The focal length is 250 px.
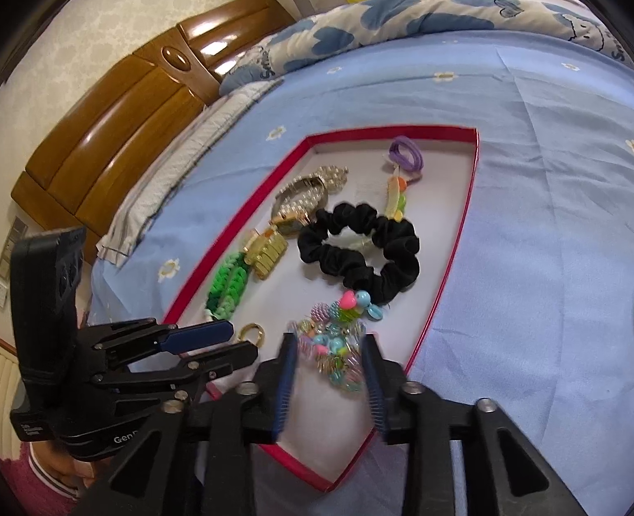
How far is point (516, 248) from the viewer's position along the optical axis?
130 millimetres

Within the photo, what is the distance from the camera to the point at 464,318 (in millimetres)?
125

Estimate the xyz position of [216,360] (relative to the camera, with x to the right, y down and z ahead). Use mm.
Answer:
(-60, 59, 134)

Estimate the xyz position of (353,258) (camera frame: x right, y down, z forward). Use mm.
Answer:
(23, 0, 159)

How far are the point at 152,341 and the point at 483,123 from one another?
368 millimetres

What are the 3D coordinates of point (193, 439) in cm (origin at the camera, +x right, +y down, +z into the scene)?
(-4.2, 6.0, 6.1)

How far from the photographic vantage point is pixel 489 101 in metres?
0.222

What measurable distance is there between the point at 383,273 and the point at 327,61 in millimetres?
820

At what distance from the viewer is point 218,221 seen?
33.2 centimetres

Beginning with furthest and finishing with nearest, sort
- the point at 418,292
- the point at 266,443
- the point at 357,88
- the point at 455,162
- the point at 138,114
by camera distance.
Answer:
the point at 138,114
the point at 357,88
the point at 455,162
the point at 418,292
the point at 266,443

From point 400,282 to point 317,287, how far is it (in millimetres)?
65

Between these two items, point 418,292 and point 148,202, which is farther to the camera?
point 148,202

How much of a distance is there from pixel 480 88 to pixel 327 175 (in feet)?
0.880

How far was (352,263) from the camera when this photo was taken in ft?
0.519

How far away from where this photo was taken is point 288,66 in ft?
2.334

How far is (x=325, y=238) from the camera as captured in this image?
0.619ft

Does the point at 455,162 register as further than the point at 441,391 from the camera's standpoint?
Yes

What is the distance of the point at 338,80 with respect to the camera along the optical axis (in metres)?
0.466

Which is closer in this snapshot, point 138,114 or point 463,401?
point 463,401

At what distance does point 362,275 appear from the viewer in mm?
145

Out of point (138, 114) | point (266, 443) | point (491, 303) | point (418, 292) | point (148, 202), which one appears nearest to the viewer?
point (266, 443)

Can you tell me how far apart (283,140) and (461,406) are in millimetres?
424

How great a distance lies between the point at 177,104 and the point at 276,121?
71.0 cm
